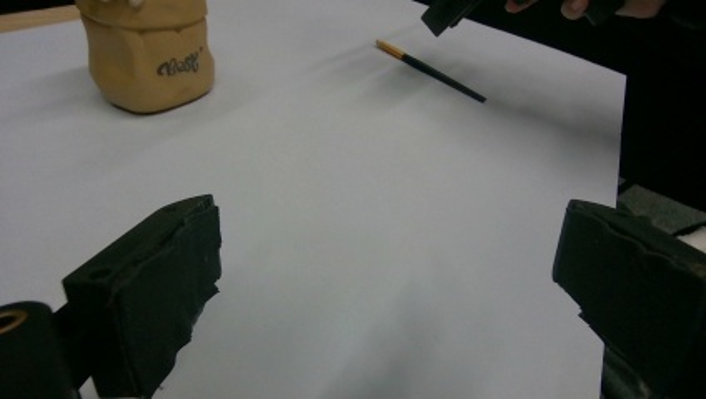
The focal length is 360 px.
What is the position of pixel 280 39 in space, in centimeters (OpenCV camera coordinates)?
(-8.0, -17.8, 39.7)

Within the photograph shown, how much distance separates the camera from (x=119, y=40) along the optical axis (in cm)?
22.7

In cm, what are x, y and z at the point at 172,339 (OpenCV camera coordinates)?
(-3.7, 2.8, 7.3)

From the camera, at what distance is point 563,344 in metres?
0.180

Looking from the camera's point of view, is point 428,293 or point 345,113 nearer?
point 428,293

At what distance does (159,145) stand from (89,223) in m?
0.072

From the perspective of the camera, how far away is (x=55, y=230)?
18.1 centimetres

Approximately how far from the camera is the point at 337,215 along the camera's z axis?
21.9cm

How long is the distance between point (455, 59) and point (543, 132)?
0.507ft

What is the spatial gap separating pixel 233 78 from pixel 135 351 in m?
0.296

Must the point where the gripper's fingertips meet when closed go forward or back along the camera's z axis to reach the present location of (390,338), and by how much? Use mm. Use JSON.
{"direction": "forward", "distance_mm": 55}

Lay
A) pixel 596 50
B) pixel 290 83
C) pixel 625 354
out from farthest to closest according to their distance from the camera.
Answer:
pixel 596 50 > pixel 290 83 > pixel 625 354

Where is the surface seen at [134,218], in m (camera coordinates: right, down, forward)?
(-0.118, 0.010, 0.194)

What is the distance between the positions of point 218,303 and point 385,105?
227 mm

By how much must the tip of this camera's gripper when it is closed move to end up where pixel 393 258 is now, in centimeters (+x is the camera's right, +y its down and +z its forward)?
(1.3, 2.5, 8.9)

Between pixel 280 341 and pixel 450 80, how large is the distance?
32.0 centimetres

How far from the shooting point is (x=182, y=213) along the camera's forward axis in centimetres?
8.4

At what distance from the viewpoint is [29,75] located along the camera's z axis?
0.273 metres

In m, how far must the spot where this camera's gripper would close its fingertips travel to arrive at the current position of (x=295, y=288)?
0.085

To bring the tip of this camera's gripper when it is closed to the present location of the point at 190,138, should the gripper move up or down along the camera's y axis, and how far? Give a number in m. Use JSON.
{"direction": "up", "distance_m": 0.050}

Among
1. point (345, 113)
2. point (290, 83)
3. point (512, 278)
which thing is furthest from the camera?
point (290, 83)

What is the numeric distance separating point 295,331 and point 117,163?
15.6 centimetres

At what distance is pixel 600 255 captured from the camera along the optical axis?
3.02 inches

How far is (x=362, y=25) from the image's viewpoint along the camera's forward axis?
1.544ft

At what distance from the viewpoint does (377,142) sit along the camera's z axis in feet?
0.927

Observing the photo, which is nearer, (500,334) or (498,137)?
(500,334)

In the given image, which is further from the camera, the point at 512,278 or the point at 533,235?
the point at 533,235
